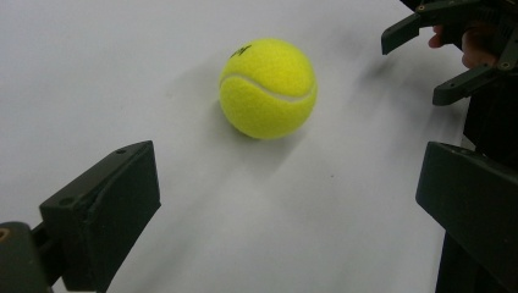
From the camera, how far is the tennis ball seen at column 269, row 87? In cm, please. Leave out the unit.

15.2

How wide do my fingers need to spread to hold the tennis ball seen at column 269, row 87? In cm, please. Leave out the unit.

6.1

